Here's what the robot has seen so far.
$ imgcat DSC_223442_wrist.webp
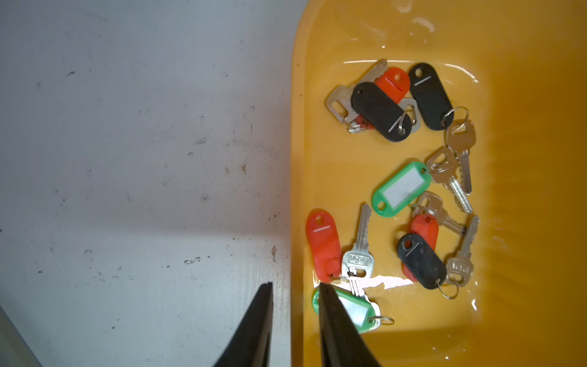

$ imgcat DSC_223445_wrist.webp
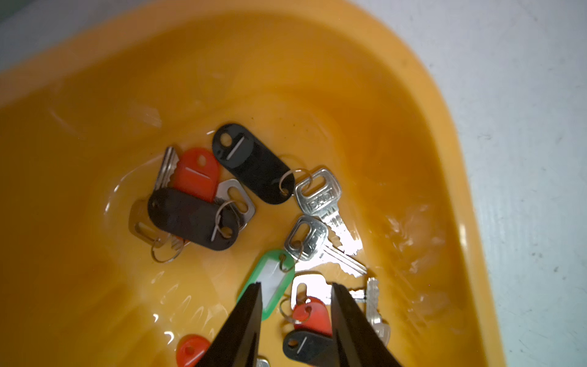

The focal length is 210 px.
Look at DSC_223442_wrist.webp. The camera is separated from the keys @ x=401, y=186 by 15.4 centimetres.
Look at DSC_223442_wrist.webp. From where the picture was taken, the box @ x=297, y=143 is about 8.8 centimetres away.
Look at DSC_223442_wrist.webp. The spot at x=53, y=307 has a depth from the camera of 14.6 centimetres.
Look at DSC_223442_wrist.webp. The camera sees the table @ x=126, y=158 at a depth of 14.5 centimetres.
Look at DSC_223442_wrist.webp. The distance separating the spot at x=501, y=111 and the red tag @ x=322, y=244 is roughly 15.8 centimetres.
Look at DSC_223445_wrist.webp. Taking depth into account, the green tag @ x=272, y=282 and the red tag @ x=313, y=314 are 3.2 centimetres apart.
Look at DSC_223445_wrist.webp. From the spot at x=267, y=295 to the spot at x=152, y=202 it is 8.0 centimetres.
